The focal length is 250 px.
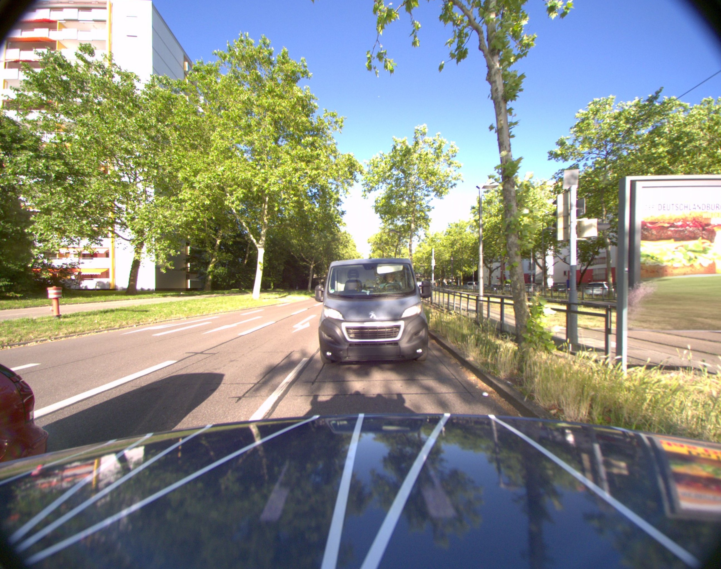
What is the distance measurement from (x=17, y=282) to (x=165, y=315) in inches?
378

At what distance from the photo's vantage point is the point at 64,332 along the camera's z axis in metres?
8.79

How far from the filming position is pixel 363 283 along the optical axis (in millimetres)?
6329

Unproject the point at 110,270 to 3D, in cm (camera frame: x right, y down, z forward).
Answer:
(-3530, -241, 3560)

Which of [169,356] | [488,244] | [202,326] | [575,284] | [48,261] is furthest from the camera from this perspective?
[488,244]

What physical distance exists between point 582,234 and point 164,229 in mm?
20067

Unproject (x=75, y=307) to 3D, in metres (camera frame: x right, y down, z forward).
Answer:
(-16.11, 1.11, 14.23)

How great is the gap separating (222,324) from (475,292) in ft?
98.9

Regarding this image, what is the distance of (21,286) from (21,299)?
101 centimetres

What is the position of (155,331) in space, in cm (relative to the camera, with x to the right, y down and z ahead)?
(-834, 177, 1024)

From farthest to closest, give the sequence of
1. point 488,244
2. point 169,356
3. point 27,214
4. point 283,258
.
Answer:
point 283,258 > point 488,244 > point 27,214 > point 169,356

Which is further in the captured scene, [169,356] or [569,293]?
[169,356]

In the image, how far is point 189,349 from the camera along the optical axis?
7206 mm

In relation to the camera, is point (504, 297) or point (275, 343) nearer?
point (275, 343)

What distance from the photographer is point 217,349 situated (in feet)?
23.3

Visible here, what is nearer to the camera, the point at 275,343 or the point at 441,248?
the point at 275,343

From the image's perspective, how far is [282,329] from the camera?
32.9ft

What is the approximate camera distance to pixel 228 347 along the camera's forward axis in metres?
7.34

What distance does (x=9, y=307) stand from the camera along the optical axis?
1227 centimetres

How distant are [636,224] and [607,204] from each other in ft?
68.8

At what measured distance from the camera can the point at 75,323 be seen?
9897 millimetres

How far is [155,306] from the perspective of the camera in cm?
1484

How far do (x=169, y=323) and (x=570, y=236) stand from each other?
608 inches
